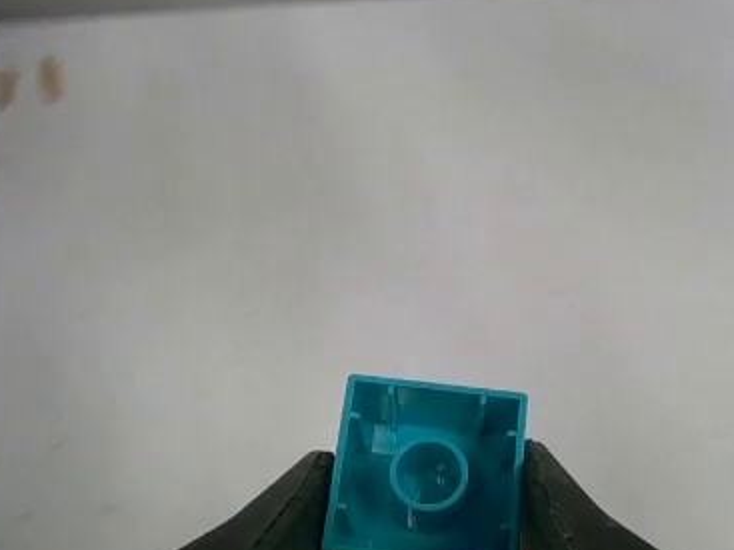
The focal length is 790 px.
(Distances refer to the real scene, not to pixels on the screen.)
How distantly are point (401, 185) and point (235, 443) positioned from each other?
0.453ft

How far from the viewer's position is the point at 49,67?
39.6 centimetres

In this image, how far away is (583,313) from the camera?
306 mm

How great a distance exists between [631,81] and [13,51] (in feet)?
0.983

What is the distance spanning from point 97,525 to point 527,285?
0.178m

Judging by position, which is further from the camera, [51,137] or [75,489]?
[51,137]

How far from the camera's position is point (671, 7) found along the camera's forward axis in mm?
447

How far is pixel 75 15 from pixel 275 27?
0.375ft

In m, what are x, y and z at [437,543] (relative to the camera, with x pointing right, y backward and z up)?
(0.011, -0.124, -0.043)

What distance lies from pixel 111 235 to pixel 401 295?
0.385ft

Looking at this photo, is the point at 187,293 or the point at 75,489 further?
the point at 187,293

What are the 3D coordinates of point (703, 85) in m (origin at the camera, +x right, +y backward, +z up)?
(0.173, -0.402, 0.098)

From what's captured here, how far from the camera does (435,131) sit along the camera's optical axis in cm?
37.3

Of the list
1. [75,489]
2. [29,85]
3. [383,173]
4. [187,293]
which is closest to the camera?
[75,489]

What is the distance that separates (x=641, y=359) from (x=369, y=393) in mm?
187

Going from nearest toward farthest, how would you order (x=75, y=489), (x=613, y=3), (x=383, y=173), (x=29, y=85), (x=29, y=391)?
(x=75, y=489) → (x=29, y=391) → (x=383, y=173) → (x=29, y=85) → (x=613, y=3)

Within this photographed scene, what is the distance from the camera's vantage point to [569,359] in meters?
0.292

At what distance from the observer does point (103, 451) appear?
26.7cm

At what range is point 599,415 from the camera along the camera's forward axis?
277mm

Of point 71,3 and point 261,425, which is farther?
point 71,3

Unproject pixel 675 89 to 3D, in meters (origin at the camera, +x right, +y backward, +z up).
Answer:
(0.157, -0.399, 0.095)

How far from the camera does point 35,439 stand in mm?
270

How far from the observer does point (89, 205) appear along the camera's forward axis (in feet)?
1.111
